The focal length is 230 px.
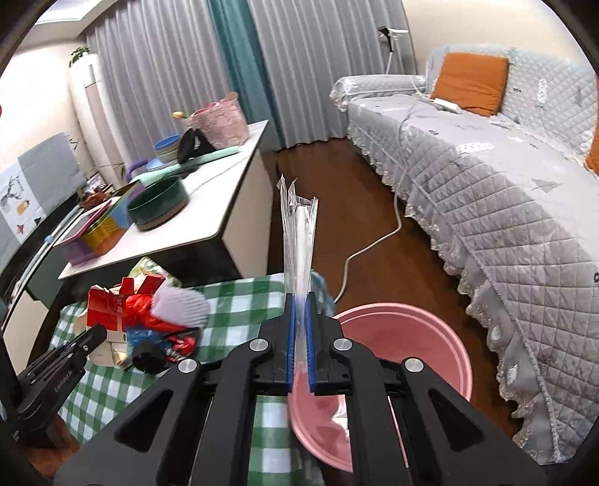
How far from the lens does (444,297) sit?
23.39 inches

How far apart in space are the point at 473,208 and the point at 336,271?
496mm

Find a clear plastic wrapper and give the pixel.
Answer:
[298, 232]

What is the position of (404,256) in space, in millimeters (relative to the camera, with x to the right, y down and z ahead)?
(375, 39, 764)

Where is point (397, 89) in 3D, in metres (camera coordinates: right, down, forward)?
(0.685, -1.094, 1.235)

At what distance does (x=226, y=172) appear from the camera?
560mm

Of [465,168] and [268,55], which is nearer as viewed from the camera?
[465,168]

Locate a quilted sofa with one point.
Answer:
(505, 168)

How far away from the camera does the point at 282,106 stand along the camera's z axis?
177.1cm

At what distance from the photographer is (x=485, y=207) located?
0.37 meters

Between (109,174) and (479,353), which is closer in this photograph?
(479,353)

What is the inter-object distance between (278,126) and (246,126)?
1.25 m

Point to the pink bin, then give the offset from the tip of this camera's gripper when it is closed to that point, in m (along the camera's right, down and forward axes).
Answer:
(404, 337), offset (0.173, 0.115, 0.201)

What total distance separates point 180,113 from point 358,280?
91.0 centimetres

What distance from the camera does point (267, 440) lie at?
0.18 meters

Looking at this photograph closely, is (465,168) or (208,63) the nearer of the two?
(465,168)

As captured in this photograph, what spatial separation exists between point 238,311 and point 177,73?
2.24m

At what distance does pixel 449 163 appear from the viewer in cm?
47.1

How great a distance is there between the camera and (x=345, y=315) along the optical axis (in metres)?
0.33

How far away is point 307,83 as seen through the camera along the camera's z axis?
1651 mm
